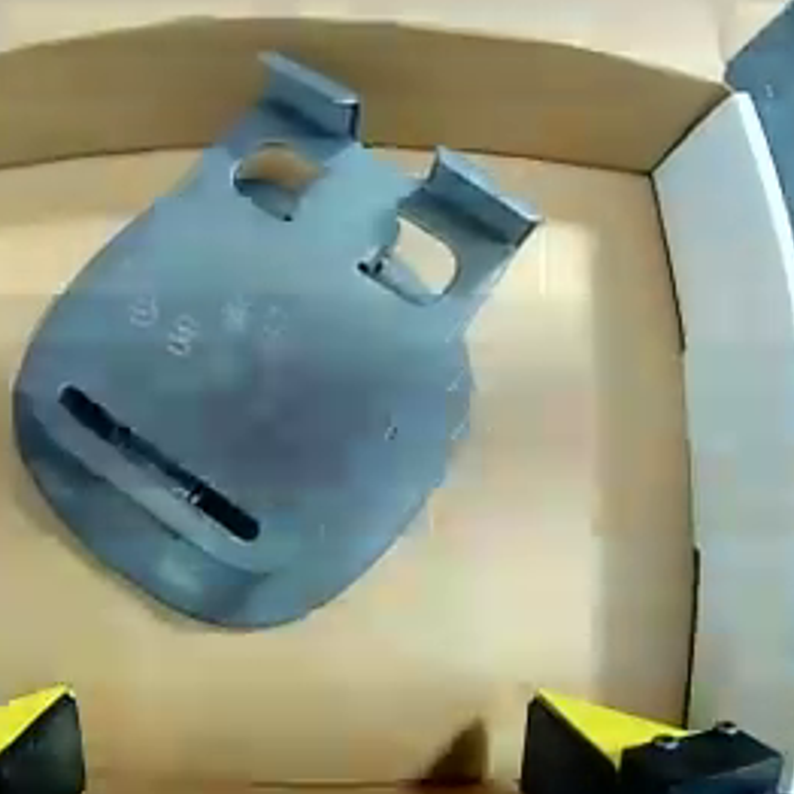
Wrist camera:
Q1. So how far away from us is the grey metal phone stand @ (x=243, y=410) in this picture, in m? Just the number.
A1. 0.101

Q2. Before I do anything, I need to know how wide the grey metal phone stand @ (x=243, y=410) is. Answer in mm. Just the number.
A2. 70

